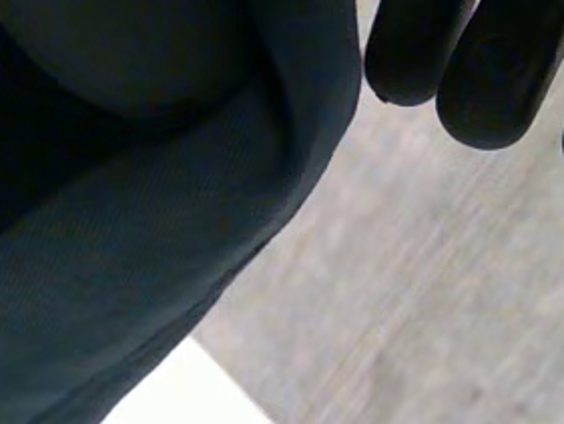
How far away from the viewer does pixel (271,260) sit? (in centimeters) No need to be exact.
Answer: The camera is 77 centimeters from pixel (271,260).
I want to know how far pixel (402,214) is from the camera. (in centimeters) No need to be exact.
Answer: Pixel (402,214) sits about 71 centimeters away.
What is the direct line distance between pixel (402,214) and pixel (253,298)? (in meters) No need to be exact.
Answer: It's about 0.17 meters.
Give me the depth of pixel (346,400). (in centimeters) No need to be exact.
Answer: Roughly 72 centimeters from the viewpoint.
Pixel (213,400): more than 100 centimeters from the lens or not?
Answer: No
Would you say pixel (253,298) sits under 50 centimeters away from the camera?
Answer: No
